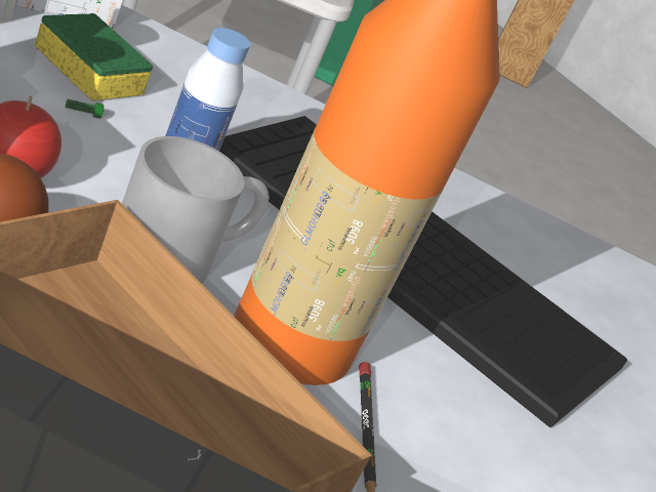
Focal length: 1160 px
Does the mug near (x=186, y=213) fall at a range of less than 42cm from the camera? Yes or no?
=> no
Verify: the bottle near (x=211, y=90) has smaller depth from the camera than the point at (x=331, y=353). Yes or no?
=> no
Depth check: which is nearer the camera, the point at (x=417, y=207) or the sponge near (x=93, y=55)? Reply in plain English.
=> I'd say the point at (x=417, y=207).
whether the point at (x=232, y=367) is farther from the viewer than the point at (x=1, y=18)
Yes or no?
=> no
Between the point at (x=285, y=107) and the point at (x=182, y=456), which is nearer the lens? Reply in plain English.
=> The nearer one is the point at (x=182, y=456).
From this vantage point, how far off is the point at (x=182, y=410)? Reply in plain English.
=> I'd estimate 70.0cm.
